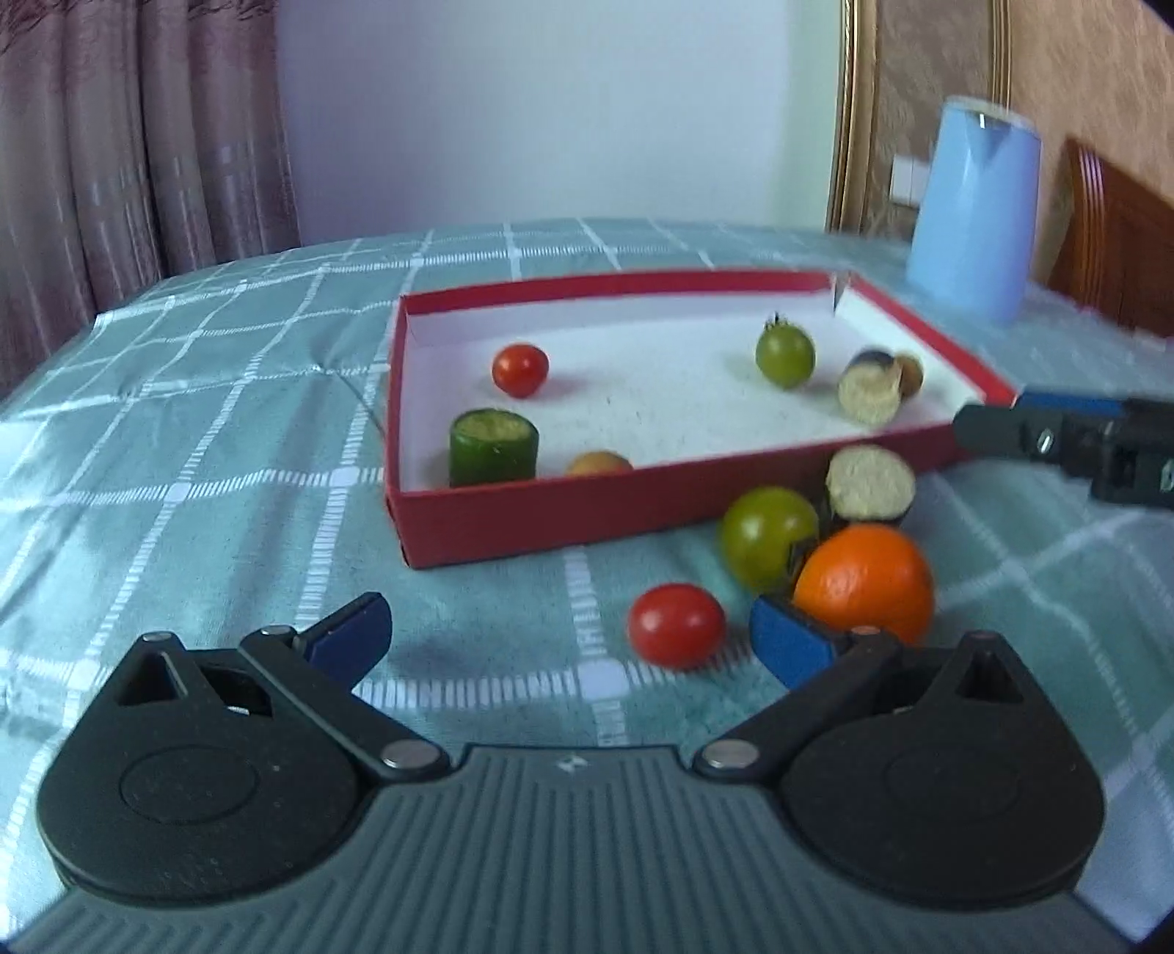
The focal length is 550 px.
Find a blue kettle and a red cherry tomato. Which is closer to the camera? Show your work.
Blue kettle: pixel (976, 220), depth ≈ 40.4 cm
Red cherry tomato: pixel (519, 365), depth ≈ 25.4 cm
Depths: 25.4 < 40.4
Closer: red cherry tomato
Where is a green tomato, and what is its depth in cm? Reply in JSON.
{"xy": [764, 521], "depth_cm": 15.9}
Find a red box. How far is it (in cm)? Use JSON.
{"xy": [654, 376], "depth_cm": 28.4}
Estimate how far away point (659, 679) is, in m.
0.15
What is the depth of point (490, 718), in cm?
13.5
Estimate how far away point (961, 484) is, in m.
0.22
